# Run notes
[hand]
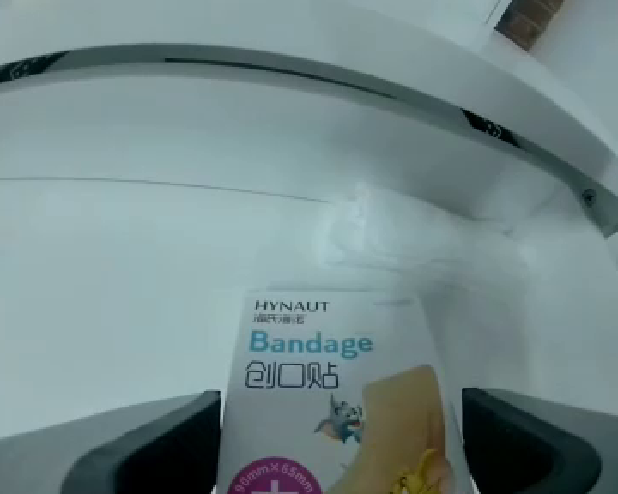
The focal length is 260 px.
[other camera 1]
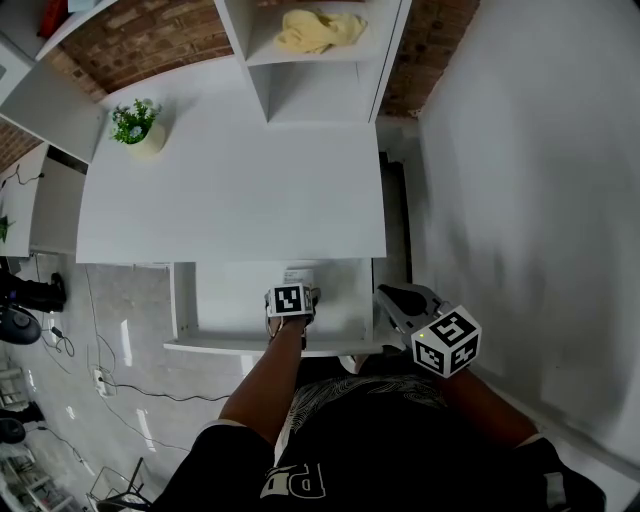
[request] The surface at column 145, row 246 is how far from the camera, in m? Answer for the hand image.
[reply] 0.151
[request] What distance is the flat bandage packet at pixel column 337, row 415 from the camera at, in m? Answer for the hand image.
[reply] 0.083
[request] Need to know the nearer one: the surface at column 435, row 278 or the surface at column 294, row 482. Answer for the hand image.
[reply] surface at column 294, row 482
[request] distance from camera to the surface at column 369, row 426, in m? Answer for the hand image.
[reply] 0.079
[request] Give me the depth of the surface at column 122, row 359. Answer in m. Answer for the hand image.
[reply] 0.117
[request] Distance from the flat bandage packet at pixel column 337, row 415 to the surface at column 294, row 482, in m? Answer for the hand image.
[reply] 0.028
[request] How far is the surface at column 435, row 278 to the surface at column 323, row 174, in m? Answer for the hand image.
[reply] 0.102
